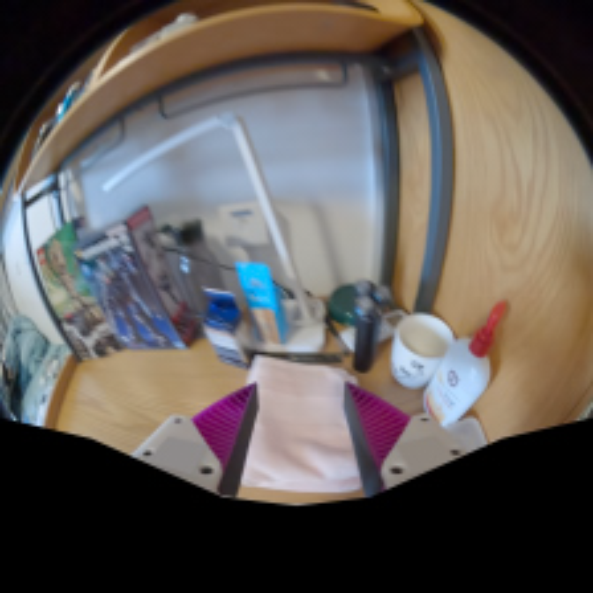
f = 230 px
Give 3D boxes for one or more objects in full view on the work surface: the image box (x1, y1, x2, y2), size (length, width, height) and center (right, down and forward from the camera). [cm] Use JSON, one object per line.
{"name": "black cylindrical device", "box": [355, 296, 381, 373], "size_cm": [3.9, 1.2, 15.2], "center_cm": [10.3, 7.0, 33.2]}

